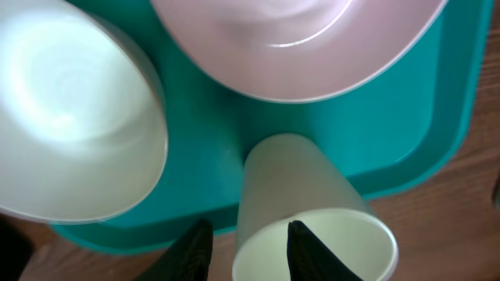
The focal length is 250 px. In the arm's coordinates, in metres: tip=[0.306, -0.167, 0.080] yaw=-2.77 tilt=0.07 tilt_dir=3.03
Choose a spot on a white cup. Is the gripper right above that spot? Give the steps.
White cup: pixel (298, 190)
Going straight down, the gripper lands at: (242, 130)
Offset right in the picture ~ 0.023 m
Offset up in the picture ~ 0.003 m
Picture right, in the arm's axes = (cos(yaw), sin(yaw)) = (cos(-2.77), sin(-2.77)) = (-0.932, -0.363)
Picture up, in the arm's axes = (-sin(yaw), cos(yaw)) = (0.363, -0.932)
Move = offset right * picture right + offset up * picture up = 0.023 * (-0.932, -0.363) + 0.003 * (0.363, -0.932) = (-0.020, -0.011) m
New position = tip + move = (0.306, -0.167) + (-0.020, -0.011) = (0.286, -0.178) m
Distance to move = sqrt((-0.020)**2 + (-0.011)**2) = 0.023 m
Lined up (within 0.02 m)? 0.023 >= 0.02, so no
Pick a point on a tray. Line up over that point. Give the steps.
Tray: pixel (387, 129)
Going straight down, the gripper lands at: (242, 130)
Offset right in the picture ~ 0.104 m
Offset up in the picture ~ -0.003 m
Picture right, in the arm's axes = (cos(yaw), sin(yaw)) = (cos(-2.77), sin(-2.77)) = (-0.932, -0.363)
Picture up, in the arm's axes = (-sin(yaw), cos(yaw)) = (0.363, -0.932)
Move = offset right * picture right + offset up * picture up = 0.104 * (-0.932, -0.363) + (-0.003) * (0.363, -0.932) = (-0.098, -0.035) m
New position = tip + move = (0.306, -0.167) + (-0.098, -0.035) = (0.208, -0.202) m
Distance to move = sqrt((-0.098)**2 + (-0.035)**2) = 0.104 m
Lined up to begin with (within 0.02 m)? 0.104 >= 0.02, so no
